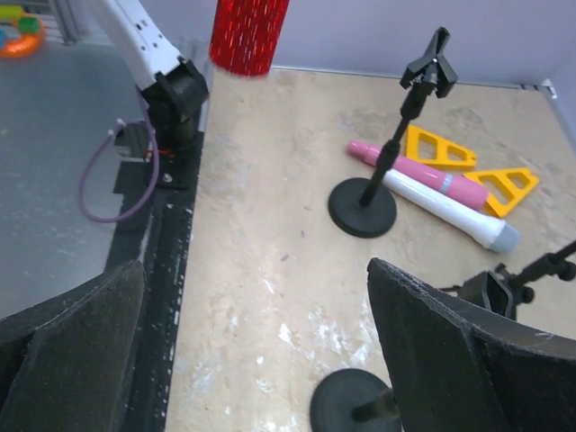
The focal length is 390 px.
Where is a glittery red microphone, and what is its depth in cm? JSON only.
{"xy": [247, 18], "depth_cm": 20.5}
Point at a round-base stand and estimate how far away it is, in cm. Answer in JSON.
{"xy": [366, 222], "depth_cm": 60.3}
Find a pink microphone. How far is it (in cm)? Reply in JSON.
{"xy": [469, 193], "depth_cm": 61.6}
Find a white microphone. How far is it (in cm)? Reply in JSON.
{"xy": [488, 229], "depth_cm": 57.9}
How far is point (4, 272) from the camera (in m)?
0.527
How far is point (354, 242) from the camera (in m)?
0.597
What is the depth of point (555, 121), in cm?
78.1
